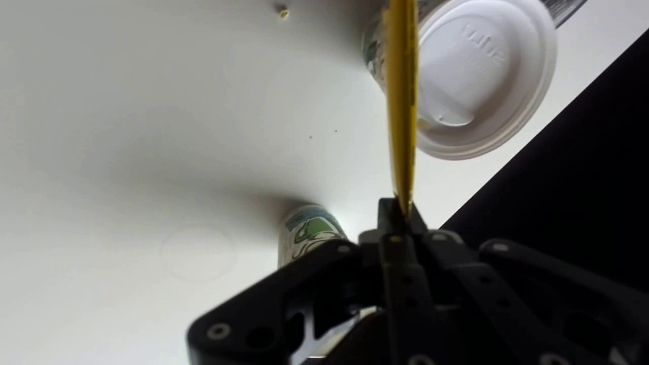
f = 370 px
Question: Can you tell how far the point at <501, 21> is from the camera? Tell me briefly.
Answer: In camera coordinates, the point at <501, 21> has a depth of 201 mm.

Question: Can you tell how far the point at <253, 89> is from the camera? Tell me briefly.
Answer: In camera coordinates, the point at <253, 89> has a depth of 298 mm.

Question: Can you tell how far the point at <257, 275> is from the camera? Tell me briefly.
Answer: In camera coordinates, the point at <257, 275> has a depth of 393 mm.

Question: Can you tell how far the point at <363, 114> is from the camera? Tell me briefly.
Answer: In camera coordinates, the point at <363, 114> has a depth of 327 mm.

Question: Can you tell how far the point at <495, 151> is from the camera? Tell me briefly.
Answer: In camera coordinates, the point at <495, 151> has a depth of 375 mm.

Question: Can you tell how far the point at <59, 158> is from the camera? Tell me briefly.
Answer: In camera coordinates, the point at <59, 158> has a depth of 294 mm.

